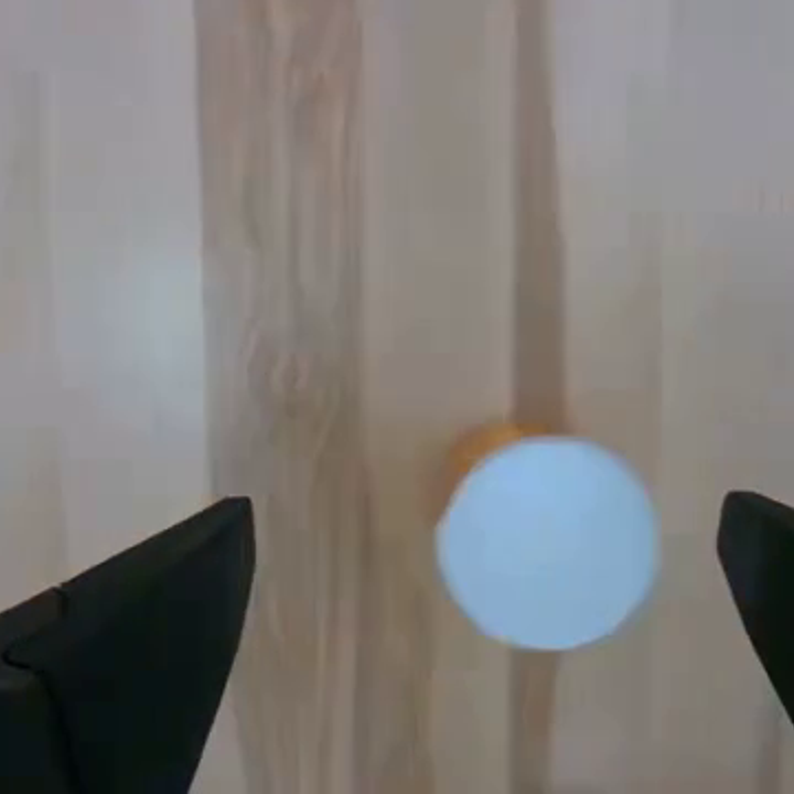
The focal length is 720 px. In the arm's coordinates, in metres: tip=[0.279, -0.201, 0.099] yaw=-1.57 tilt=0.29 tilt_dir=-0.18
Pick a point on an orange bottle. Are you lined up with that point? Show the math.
Orange bottle: at (550, 541)
Where the gripper would land: (462, 486)
Offset right in the image ≈ 0.018 m
Offset up in the image ≈ -0.012 m
Image right, in the arm's axes = (cos(yaw), sin(yaw)) = (cos(-1.57), sin(-1.57)) = (0.001, -1.000)
Image up, in the arm's axes = (-sin(yaw), cos(yaw)) = (1.000, 0.001)
Move = offset right × image right + offset up × image up = 0.018 × (0.001, -1.000) + (-0.012) × (1.000, 0.001) = (-0.012, -0.018) m
New position = tip + move = (0.279, -0.201) + (-0.012, -0.018) = (0.267, -0.219) m
Distance to move = √((-0.012)² + (-0.018)²) = 0.022 m
Lined up (within 0.02 m)? 0.022 ≥ 0.02, so no
